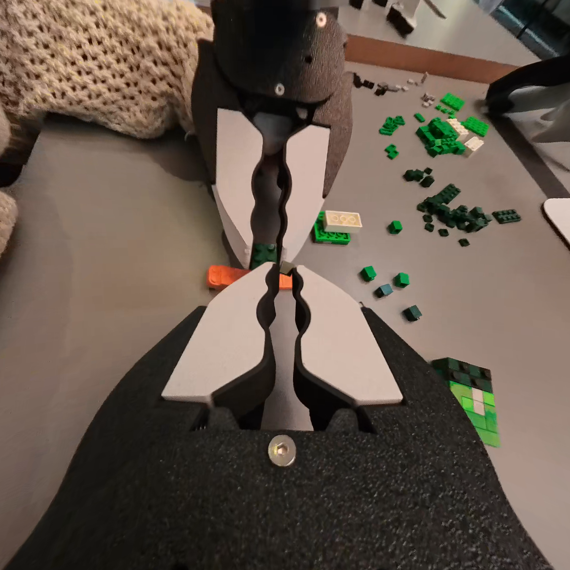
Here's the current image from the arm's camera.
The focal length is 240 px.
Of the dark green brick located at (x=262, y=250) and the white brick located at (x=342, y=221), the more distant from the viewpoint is the white brick.
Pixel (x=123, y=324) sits 16 cm from the camera.
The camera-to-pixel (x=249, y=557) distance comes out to 4 cm.
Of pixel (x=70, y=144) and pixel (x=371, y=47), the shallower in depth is pixel (x=70, y=144).
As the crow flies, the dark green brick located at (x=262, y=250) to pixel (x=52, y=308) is 14 cm.
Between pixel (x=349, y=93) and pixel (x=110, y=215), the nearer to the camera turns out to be pixel (x=349, y=93).
